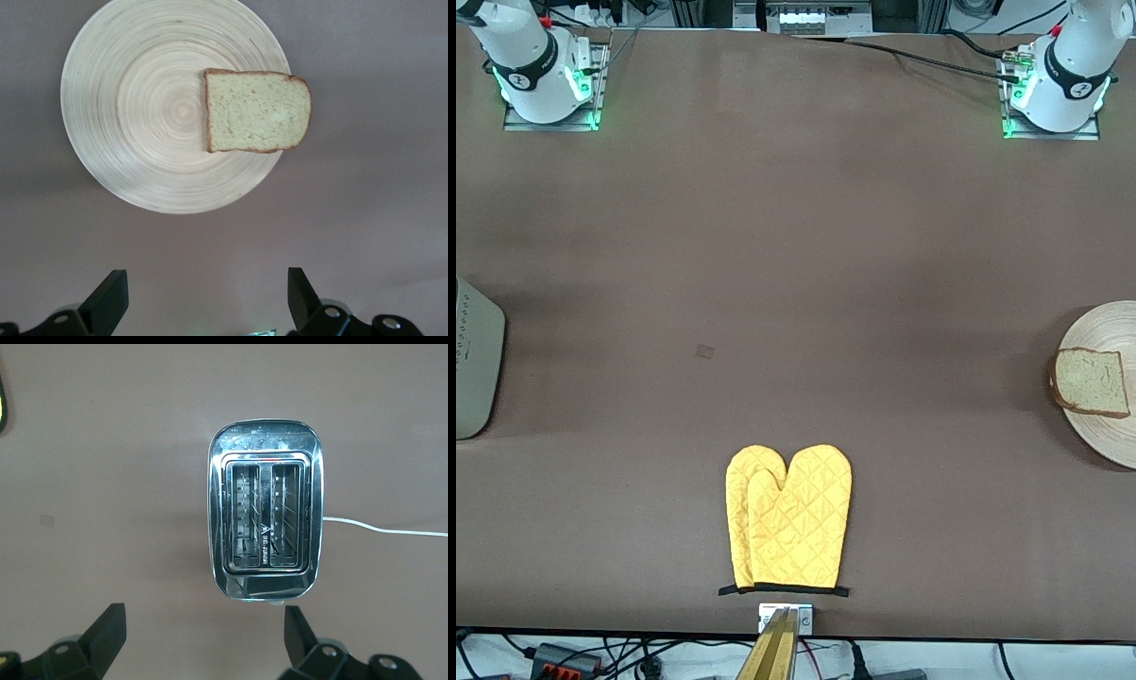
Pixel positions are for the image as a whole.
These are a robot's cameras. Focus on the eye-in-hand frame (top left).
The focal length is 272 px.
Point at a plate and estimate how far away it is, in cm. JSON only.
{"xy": [157, 133], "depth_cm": 39.4}
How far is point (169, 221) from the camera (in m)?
0.463
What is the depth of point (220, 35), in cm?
34.9
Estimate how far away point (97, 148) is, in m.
0.366
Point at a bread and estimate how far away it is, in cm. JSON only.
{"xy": [258, 111], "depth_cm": 37.1}
